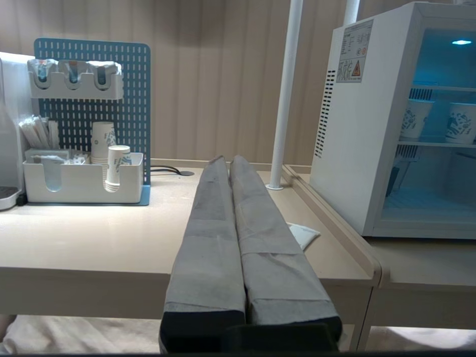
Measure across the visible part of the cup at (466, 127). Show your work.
Physical size ≈ 8.8 cm
Edges: (464, 143), (470, 104)
Size in pixels = √((470 - 464)² + (143 - 104)²) = 39 px
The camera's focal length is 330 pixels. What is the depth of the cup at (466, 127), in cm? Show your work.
Depth = focal length · physical size / size in pixels = 330 · 8.8 / 39 = 74.5 cm
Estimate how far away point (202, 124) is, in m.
1.175
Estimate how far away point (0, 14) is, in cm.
104.4
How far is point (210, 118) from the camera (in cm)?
116.7
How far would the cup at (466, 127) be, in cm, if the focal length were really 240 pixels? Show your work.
Depth = focal length · physical size / size in pixels = 240 · 8.8 / 39 = 54.2 cm
